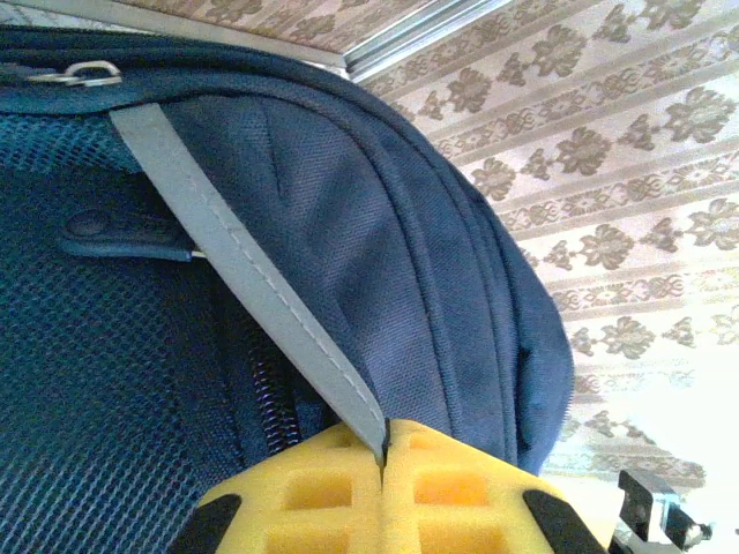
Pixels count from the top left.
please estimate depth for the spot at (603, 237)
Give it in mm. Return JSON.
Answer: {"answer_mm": 647}
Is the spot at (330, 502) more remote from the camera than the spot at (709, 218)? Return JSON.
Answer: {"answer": false}
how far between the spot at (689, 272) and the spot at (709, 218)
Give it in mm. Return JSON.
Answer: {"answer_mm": 75}
